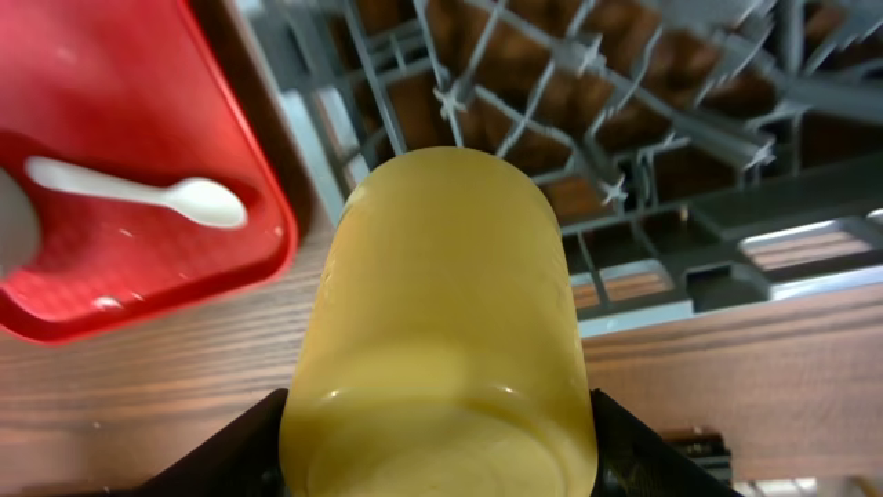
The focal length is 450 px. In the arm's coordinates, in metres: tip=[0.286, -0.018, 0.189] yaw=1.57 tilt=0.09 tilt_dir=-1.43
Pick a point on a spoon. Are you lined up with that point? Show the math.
Spoon: pixel (200, 199)
Where the gripper would land: (469, 166)
Offset right in the image: about -0.177 m
Offset up in the image: about -0.027 m
Image right, in the arm's axes = (cos(yaw), sin(yaw)) = (cos(1.57), sin(1.57)) = (0.001, 1.000)
Image up, in the arm's axes = (-sin(yaw), cos(yaw)) = (-1.000, 0.001)
Move = offset right * image right + offset up * image up = -0.177 * (0.001, 1.000) + (-0.027) * (-1.000, 0.001) = (0.027, -0.177) m
Target = tip + move = (0.286, -0.018) + (0.027, -0.177) = (0.313, -0.195) m
Distance to move = sqrt(0.027^2 + (-0.177)^2) = 0.179 m
Lined up (within 0.02 m)? 0.179 >= 0.02, so no
